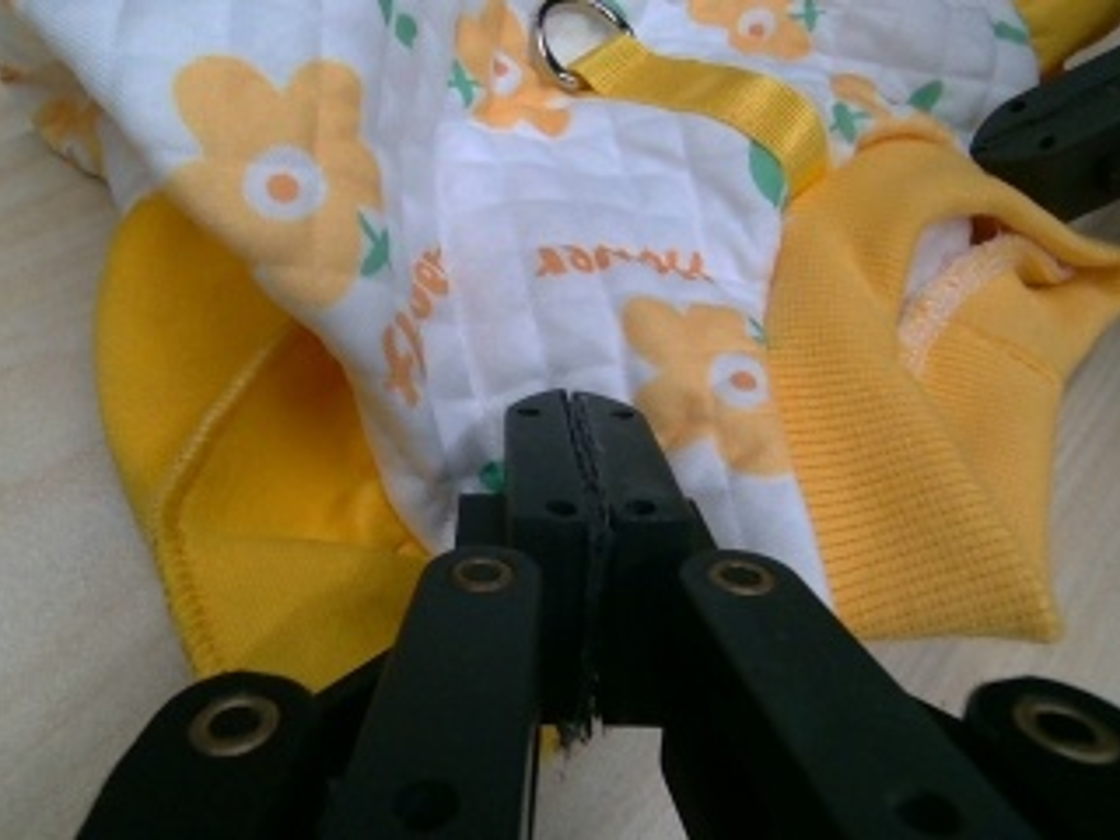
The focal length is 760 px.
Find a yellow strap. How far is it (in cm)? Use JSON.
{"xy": [624, 71], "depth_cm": 13.0}
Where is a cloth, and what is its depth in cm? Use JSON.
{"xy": [428, 239], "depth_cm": 10.1}
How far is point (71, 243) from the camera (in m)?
0.124
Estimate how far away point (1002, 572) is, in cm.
8.1
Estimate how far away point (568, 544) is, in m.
0.075
